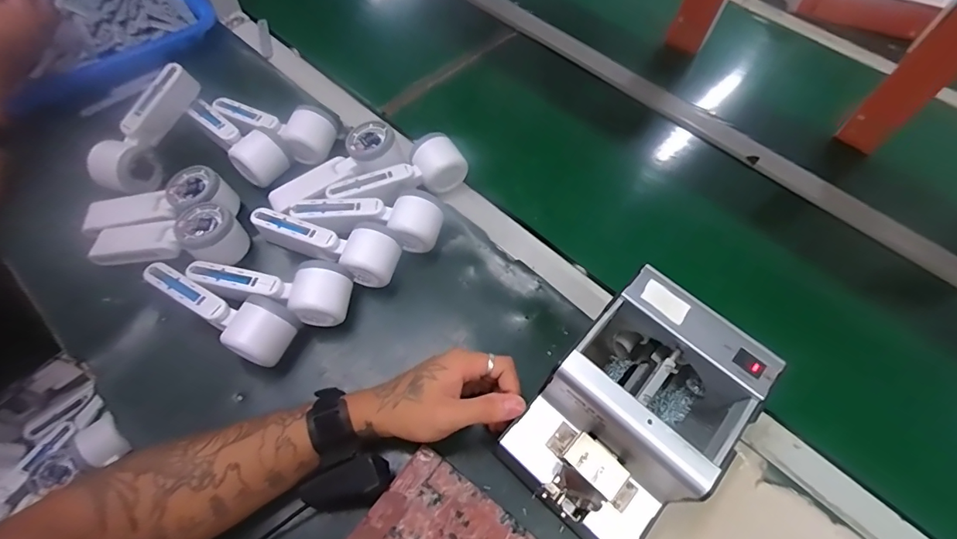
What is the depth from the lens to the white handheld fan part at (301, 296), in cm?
48.3
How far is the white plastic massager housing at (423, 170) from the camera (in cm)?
54.8
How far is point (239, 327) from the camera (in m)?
0.440
